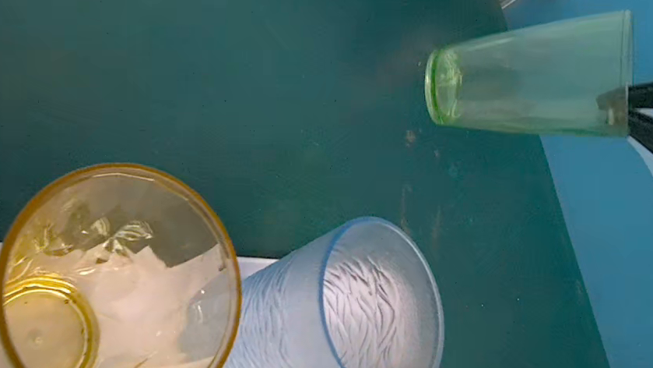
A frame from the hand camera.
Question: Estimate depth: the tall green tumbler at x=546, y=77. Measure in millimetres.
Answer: 380 millimetres.

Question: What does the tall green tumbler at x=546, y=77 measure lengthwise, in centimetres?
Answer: 15.3 centimetres.

